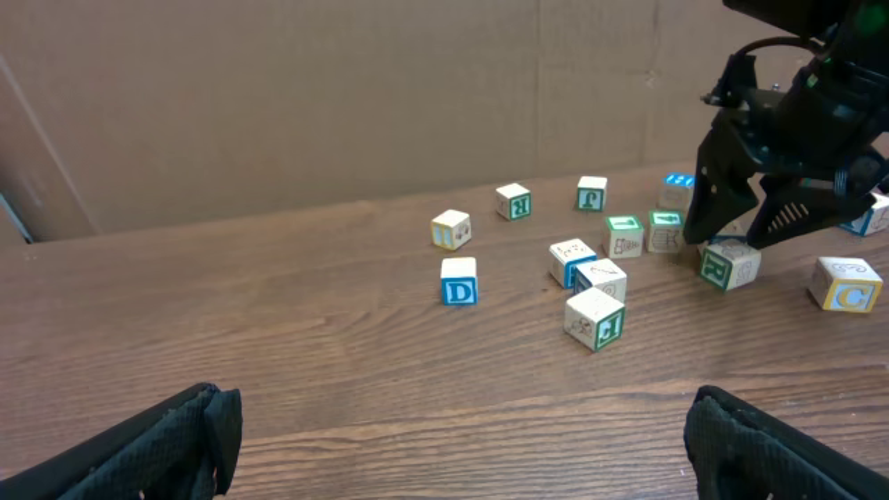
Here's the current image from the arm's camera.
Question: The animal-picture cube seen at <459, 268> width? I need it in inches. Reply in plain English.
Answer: Around 1.2 in across.

